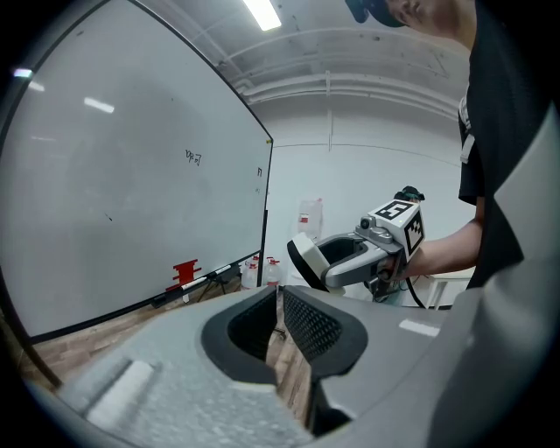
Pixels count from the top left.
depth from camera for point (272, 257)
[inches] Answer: Around 78.5 inches.
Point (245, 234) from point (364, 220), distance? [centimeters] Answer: Approximately 76.8 centimeters.
